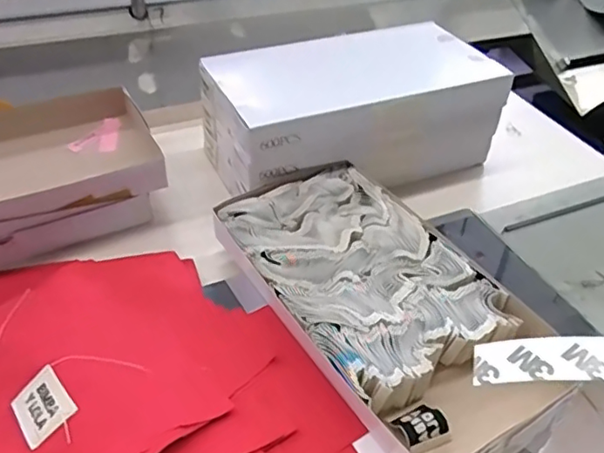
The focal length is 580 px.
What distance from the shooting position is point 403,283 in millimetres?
487

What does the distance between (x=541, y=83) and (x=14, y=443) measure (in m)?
1.215

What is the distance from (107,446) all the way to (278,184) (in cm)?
30.5

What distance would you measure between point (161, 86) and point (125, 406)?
78.0 centimetres

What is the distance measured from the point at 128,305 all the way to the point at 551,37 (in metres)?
1.201

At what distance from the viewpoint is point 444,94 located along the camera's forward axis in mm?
599

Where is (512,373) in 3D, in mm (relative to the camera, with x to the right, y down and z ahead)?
(66, 46, 181)

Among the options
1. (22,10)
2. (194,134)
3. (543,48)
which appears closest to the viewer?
(194,134)

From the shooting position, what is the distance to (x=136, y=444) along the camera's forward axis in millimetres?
351

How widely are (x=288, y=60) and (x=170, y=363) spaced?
41.1 cm

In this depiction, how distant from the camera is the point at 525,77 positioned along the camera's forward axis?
125.8 cm

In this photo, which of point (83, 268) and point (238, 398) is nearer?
point (238, 398)

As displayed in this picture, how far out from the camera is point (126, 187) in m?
0.571

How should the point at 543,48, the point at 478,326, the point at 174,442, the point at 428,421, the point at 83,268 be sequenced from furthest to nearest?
the point at 543,48, the point at 83,268, the point at 478,326, the point at 428,421, the point at 174,442

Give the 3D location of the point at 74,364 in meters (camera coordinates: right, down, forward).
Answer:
(-0.154, 0.094, 0.396)

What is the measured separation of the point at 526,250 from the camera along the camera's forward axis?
599mm

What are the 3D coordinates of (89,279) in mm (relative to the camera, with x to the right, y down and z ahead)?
(-181, 45, 496)

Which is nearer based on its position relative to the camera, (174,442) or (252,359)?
(174,442)

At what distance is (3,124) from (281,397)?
43.1 centimetres

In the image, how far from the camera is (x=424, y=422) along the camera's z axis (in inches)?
16.11

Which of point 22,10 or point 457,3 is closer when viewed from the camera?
point 22,10

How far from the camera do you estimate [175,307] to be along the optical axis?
484 millimetres

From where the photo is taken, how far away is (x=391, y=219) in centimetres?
54.7
